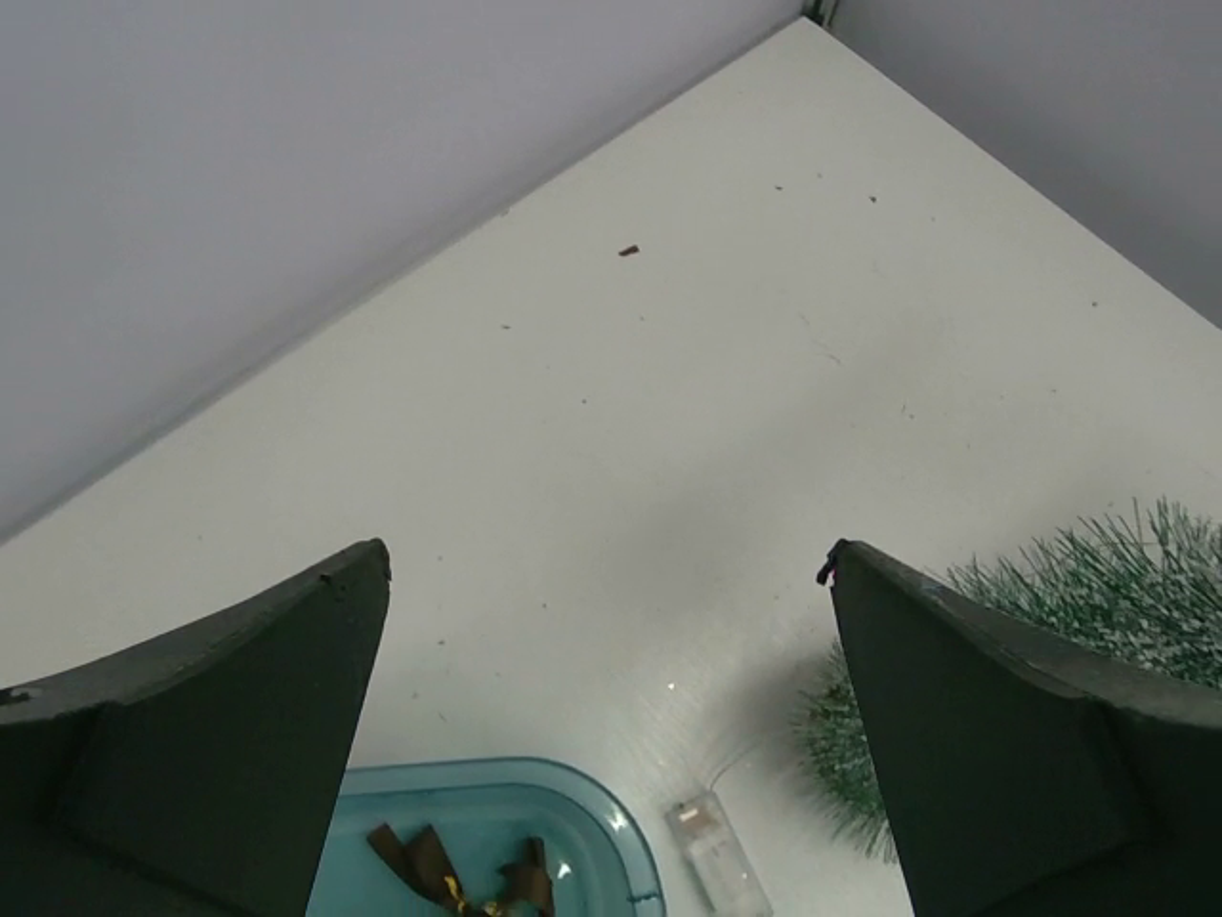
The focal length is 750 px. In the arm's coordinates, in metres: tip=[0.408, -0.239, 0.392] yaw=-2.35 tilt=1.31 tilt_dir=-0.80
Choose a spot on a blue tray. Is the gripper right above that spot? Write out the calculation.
Blue tray: at (493, 803)
Where the gripper would land: (563, 729)
Error right in the picture ≈ -0.041 m
Error up in the picture ≈ -0.045 m
Picture right, in the arm's axes = (cos(yaw), sin(yaw)) = (cos(-2.35), sin(-2.35)) = (-0.703, -0.711)
Picture up, in the arm's axes = (-sin(yaw), cos(yaw)) = (0.711, -0.703)
Move = error right × picture right + error up × picture up = -0.041 × (-0.703, -0.711) + (-0.045) × (0.711, -0.703) = (-0.003, 0.061) m
New position = tip + move = (0.408, -0.239) + (-0.003, 0.061) = (0.405, -0.178) m
Length of the move = √((-0.003)² + 0.061²) = 0.061 m
Lined up (within 0.02 m)? 0.061 ≥ 0.02, so no
